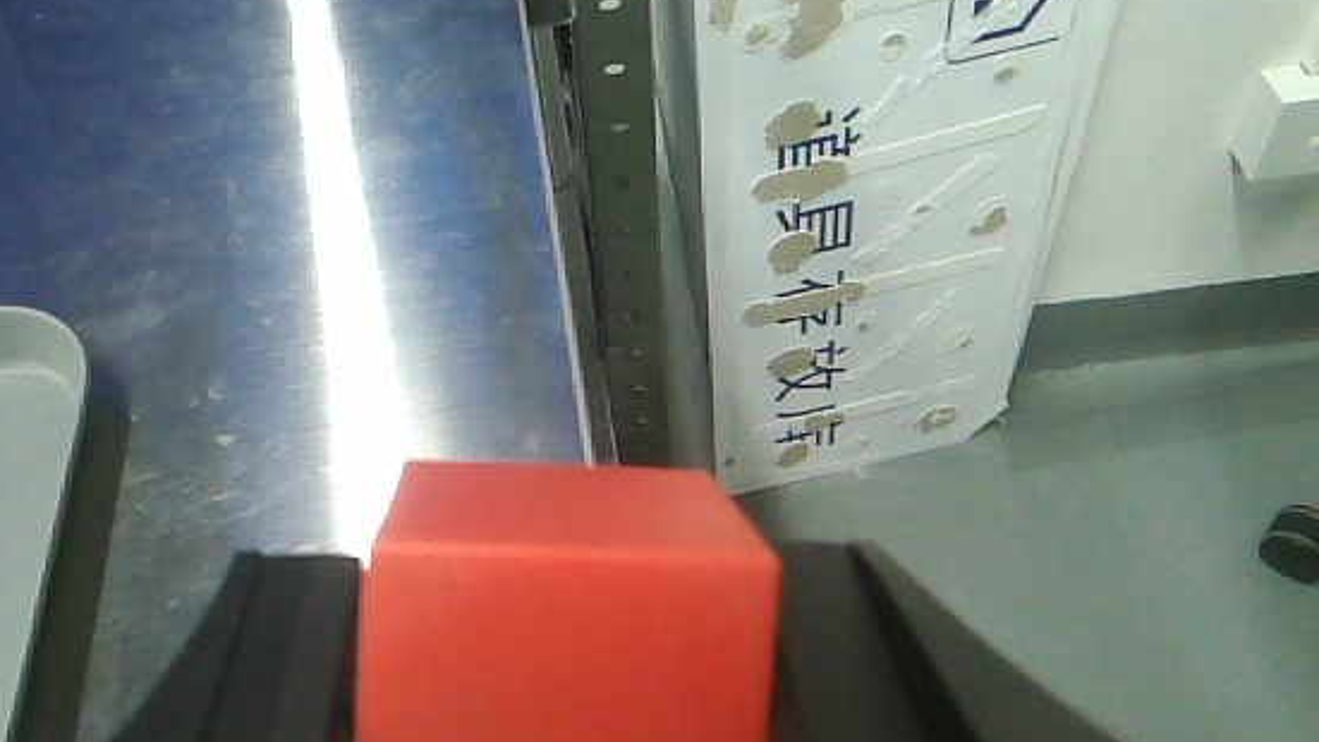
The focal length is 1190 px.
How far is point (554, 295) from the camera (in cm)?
34.4
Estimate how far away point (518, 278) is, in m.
0.35
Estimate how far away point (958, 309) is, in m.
1.05
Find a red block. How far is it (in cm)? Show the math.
Position in the image: (570, 621)
Edge pixels: (360, 689), (769, 701)
Size in the image = √((769 - 360)² + (701 - 689)²) = 409 px
Actual size ≈ 3.1 cm
Distance from the camera = focal length · actual size / size in the image = 1190 · 3.1 / 409 = 9.0 cm
